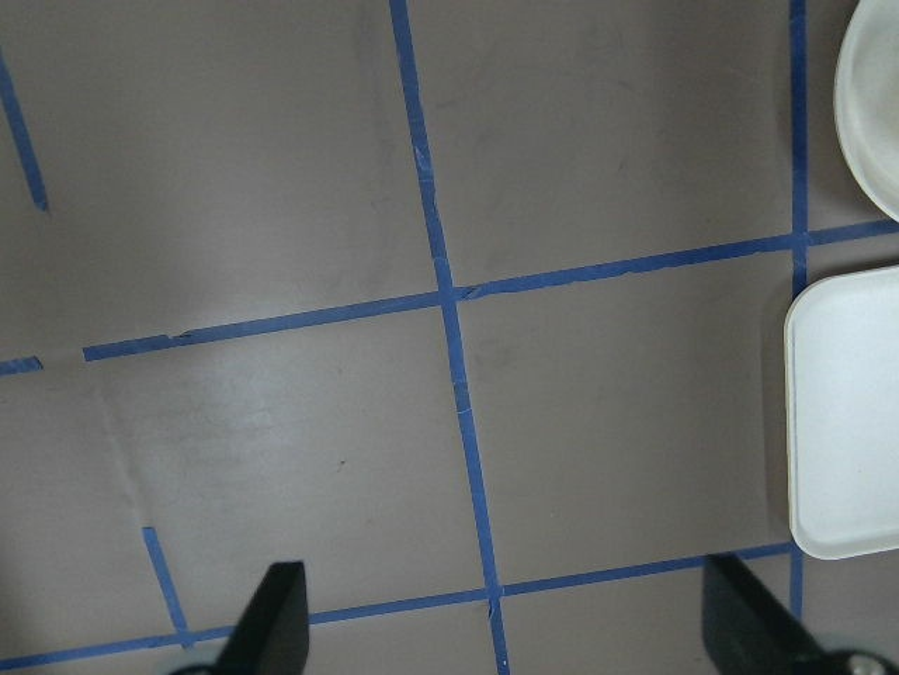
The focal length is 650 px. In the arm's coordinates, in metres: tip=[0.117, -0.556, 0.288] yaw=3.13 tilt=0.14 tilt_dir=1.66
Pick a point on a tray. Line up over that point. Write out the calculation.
Tray: pixel (843, 423)
Where the gripper would land: (465, 323)
Error right in the image ≈ 0.274 m
Error up in the image ≈ -0.081 m
Image right, in the arm's axes = (cos(yaw), sin(yaw)) = (cos(3.13), sin(3.13)) = (-1.000, 0.012)
Image up, in the arm's axes = (-sin(yaw), cos(yaw)) = (-0.012, -1.000)
Move = error right × image right + error up × image up = 0.274 × (-1.000, 0.012) + (-0.081) × (-0.012, -1.000) = (-0.273, 0.084) m
Target = tip + move = (0.117, -0.556) + (-0.273, 0.084) = (-0.156, -0.472) m
Distance to move = √((-0.273)² + 0.084²) = 0.286 m
Lined up to begin with (within 0.02 m)? 0.286 ≥ 0.02, so no
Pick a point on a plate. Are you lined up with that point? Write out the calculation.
Plate: pixel (871, 72)
Where the gripper would land: (465, 323)
Error right in the image ≈ 0.252 m
Error up in the image ≈ 0.158 m
Image right, in the arm's axes = (cos(yaw), sin(yaw)) = (cos(3.13), sin(3.13)) = (-1.000, 0.012)
Image up, in the arm's axes = (-sin(yaw), cos(yaw)) = (-0.012, -1.000)
Move = error right × image right + error up × image up = 0.252 × (-1.000, 0.012) + 0.158 × (-0.012, -1.000) = (-0.254, -0.155) m
Target = tip + move = (0.117, -0.556) + (-0.254, -0.155) = (-0.137, -0.711) m
Distance to move = √((-0.254)² + (-0.155)²) = 0.298 m
Lined up (within 0.02 m)? 0.298 ≥ 0.02, so no
